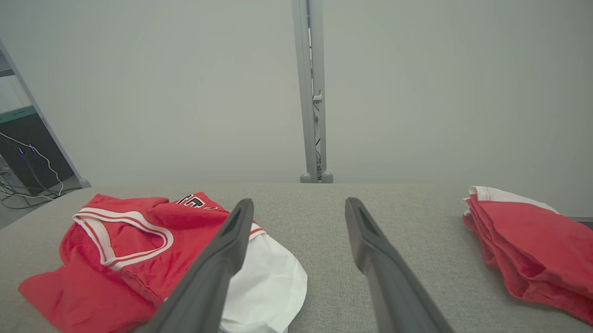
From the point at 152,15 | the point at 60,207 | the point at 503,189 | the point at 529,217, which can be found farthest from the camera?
the point at 503,189

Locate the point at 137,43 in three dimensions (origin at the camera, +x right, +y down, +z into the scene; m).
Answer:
(-0.461, -0.414, 0.653)

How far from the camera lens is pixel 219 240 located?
82mm

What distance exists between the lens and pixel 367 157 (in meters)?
0.737

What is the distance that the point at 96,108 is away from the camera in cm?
78.4

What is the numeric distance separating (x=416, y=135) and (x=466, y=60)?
0.215 metres

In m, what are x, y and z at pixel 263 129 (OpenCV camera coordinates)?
(-0.104, -0.179, 0.733)

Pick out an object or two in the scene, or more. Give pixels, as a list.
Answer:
- garment (139,249)

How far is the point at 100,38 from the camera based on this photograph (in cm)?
65.7

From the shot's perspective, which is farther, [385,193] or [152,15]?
[152,15]

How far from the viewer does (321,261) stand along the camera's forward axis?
0.288 metres

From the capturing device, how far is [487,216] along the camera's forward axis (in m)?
0.274

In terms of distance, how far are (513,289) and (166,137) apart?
93.0cm

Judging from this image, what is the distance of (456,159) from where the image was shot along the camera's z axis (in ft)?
2.254

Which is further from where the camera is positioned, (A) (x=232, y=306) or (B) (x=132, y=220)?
(B) (x=132, y=220)

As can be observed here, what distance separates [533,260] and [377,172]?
56.4 centimetres

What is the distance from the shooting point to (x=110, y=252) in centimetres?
27.1

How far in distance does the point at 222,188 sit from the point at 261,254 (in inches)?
11.31
